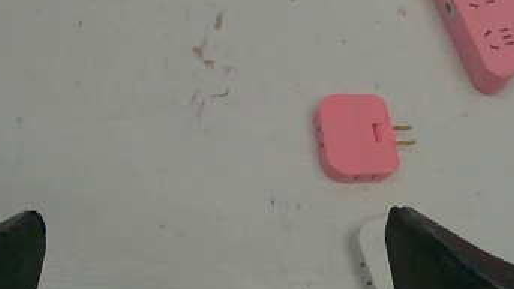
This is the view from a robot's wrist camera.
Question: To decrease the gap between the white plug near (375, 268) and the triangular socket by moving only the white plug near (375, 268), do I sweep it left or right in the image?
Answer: right

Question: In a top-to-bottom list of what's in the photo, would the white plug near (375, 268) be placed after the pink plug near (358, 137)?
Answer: yes

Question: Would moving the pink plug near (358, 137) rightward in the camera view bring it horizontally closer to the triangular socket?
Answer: yes

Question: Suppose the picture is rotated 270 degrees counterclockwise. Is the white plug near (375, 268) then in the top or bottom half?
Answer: bottom

